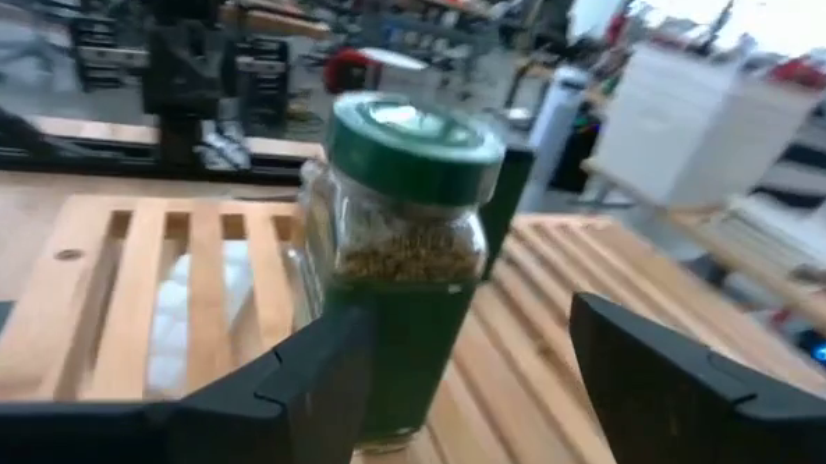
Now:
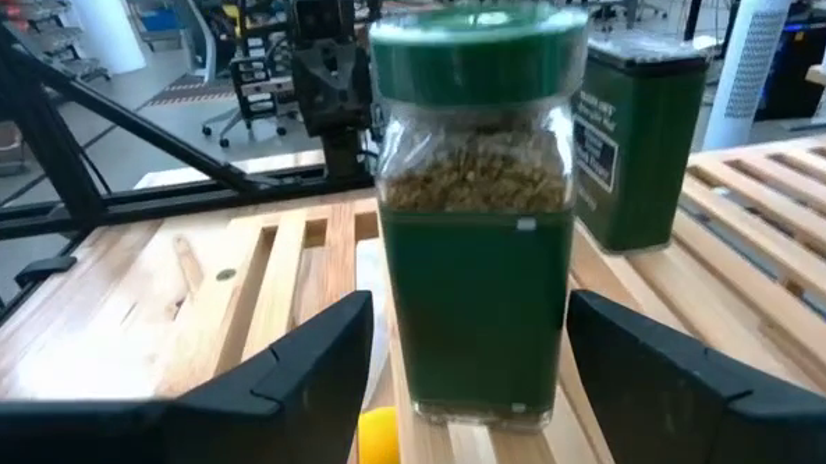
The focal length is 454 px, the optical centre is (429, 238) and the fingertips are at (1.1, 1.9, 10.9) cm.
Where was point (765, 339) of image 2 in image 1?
[545, 360]
